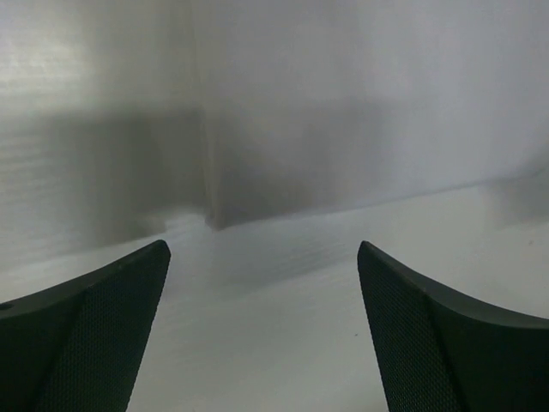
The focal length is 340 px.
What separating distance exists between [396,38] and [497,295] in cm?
25.4

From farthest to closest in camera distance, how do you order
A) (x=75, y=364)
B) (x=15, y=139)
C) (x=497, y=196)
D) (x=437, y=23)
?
1. (x=497, y=196)
2. (x=437, y=23)
3. (x=15, y=139)
4. (x=75, y=364)

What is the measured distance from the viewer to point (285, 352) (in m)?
0.23

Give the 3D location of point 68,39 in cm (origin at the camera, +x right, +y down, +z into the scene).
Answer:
(-7.3, -6.0, 11.8)

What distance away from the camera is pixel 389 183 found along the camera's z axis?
0.20 metres

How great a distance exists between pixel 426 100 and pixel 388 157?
0.04 meters

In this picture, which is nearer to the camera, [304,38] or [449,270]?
[304,38]

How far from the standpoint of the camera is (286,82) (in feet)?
0.50

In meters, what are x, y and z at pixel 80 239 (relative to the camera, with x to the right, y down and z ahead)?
(-0.086, 0.013, 0.148)

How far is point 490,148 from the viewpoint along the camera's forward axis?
8.66 inches

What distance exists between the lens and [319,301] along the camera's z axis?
8.60 inches

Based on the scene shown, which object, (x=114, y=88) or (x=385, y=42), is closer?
(x=114, y=88)

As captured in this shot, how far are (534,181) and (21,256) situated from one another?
32.6cm

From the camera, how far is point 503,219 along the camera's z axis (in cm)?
25.7

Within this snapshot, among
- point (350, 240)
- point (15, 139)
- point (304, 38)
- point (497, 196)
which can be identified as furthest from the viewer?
point (497, 196)

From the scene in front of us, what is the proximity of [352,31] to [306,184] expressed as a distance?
0.08 m

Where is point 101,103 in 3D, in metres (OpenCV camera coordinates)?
(-0.067, -0.041, 0.130)

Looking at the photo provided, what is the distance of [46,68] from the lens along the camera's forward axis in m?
0.12

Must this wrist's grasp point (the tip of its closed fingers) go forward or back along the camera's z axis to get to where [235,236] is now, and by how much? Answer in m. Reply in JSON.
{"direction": "forward", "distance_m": 0.026}

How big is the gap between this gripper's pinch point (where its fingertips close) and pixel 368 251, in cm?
4.6

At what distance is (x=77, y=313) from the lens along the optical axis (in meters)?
0.08

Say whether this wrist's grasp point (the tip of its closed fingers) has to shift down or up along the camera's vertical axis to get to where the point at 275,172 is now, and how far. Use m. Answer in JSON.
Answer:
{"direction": "up", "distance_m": 0.035}

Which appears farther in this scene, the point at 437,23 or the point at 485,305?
the point at 437,23

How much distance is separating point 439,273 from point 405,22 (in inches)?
7.01

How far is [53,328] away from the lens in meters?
0.07

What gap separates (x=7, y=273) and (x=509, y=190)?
0.31 metres

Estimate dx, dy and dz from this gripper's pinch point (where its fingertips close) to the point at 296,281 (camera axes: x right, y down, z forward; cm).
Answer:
(1.9, 2.7, 5.5)
